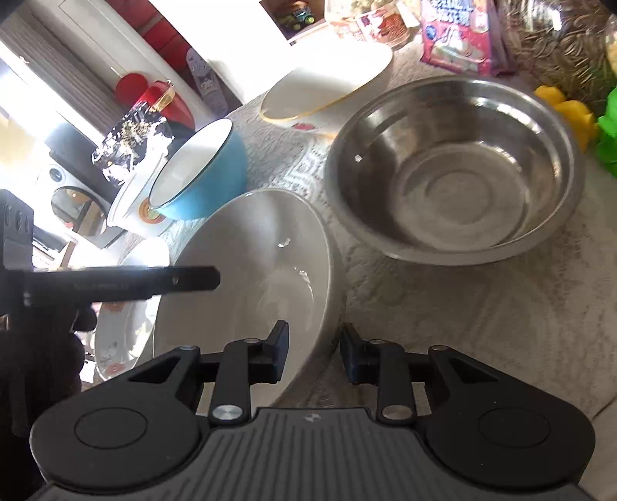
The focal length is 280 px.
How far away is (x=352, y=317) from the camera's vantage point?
0.623 ft

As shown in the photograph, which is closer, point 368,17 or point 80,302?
point 80,302

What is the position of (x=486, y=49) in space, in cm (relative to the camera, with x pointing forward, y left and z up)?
(19.9, -18.2, 22.0)

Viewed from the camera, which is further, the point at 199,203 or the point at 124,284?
the point at 199,203

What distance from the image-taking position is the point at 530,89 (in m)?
0.192

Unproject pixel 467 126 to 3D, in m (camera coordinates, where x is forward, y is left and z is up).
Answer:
(0.191, -0.125, 0.107)

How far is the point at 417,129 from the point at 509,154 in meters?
0.079

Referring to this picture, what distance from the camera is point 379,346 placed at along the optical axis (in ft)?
0.296

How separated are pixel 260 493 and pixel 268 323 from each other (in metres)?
0.154

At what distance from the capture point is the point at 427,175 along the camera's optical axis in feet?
0.699

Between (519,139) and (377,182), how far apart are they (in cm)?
11.8

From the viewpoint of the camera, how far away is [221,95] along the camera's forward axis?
1686 mm

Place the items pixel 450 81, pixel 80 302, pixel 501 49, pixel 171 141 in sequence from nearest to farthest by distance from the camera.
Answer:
pixel 80 302 < pixel 450 81 < pixel 501 49 < pixel 171 141

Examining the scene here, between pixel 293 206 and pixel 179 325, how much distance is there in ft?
0.375

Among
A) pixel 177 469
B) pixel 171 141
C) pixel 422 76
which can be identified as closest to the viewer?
pixel 177 469

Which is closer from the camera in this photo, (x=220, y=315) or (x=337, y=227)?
(x=220, y=315)

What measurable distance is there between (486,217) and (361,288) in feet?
0.339

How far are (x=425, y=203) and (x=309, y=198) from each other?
113 mm

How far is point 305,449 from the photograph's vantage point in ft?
0.150

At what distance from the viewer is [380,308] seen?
7.23 inches

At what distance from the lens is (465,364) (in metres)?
0.074

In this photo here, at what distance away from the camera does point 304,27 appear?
1287mm

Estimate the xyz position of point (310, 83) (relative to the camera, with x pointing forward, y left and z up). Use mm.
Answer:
(304, 3, 215)
